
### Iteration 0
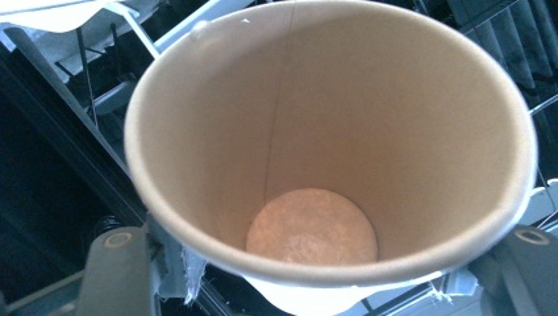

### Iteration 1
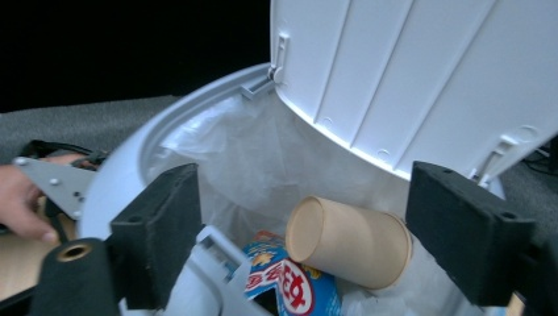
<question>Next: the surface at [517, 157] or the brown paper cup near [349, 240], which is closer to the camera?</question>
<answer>Pretty sure it's the surface at [517, 157].</answer>
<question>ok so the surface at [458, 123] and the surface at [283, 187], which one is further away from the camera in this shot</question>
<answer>It's the surface at [283, 187].</answer>
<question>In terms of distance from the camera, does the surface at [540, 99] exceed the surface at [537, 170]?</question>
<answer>No</answer>
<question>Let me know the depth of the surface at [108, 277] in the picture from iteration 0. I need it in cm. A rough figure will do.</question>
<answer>About 5 centimetres.</answer>
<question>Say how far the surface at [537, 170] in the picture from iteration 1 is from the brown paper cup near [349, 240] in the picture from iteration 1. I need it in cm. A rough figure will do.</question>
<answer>They're about 181 centimetres apart.</answer>
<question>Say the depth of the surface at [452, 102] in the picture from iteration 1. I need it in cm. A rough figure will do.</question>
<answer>Around 15 centimetres.</answer>
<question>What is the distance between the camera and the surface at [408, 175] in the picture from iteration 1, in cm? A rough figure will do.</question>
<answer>18 centimetres from the camera.</answer>
